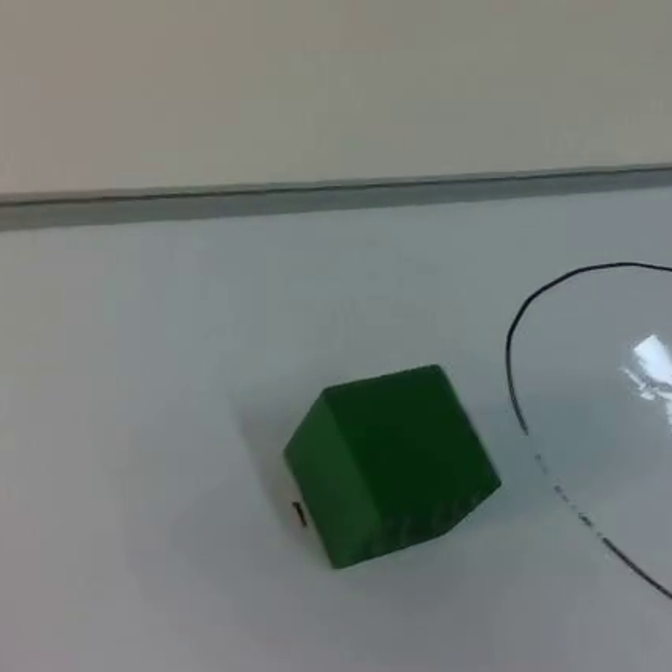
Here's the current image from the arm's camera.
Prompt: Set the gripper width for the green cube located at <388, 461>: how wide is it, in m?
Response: Roughly 0.067 metres.

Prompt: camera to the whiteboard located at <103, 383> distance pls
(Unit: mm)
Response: Roughly 355 millimetres.

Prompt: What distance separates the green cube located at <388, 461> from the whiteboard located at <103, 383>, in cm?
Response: Roughly 11.4 centimetres.

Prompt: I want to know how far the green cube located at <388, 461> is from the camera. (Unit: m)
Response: Roughly 0.319 metres.

